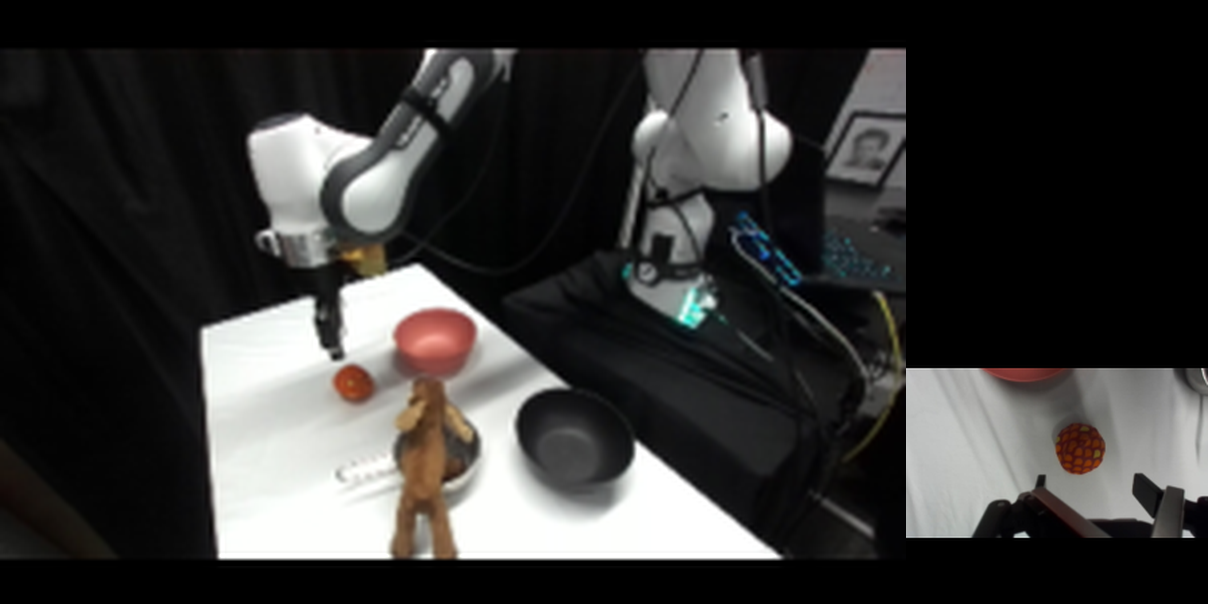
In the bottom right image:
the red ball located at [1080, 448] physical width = 2.7 inches
